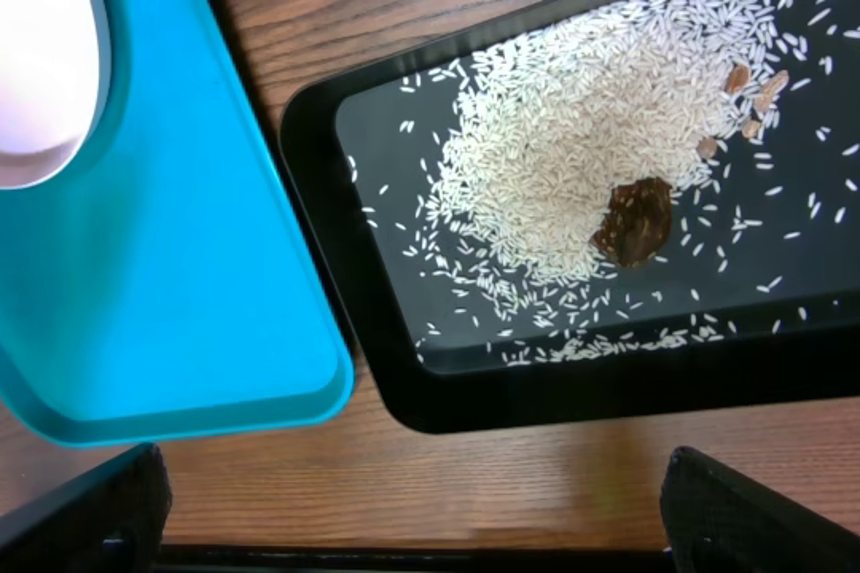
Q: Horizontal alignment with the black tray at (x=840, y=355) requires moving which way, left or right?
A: I'm going with right.
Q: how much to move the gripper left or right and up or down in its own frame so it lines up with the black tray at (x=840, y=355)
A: Shift 19.8 cm right and 5.8 cm down.
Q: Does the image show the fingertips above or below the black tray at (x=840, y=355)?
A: In the image, the fingertips are below the black tray at (x=840, y=355).
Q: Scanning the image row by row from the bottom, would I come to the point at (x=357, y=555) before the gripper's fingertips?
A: Yes.
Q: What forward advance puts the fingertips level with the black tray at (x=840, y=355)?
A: Close to 13.3 cm.
